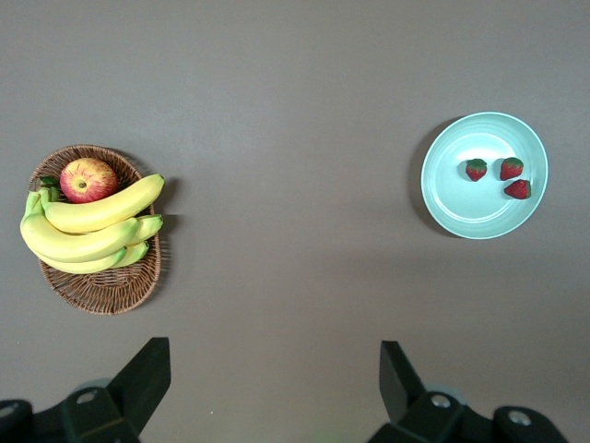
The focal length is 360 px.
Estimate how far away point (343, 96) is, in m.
0.563
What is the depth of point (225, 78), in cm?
56.0
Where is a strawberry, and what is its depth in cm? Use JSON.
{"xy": [519, 189], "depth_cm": 55.6}
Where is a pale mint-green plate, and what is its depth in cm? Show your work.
Pixel: (474, 209)
Opposite edges: (421, 175), (547, 175)
Apparent size = 547 − 421 = 126 px
Actual size ≈ 19.5 cm
Depth = focal length × actual size / apparent size = 360 × 19.5 / 126 = 55.7 cm
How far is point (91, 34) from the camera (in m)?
0.551
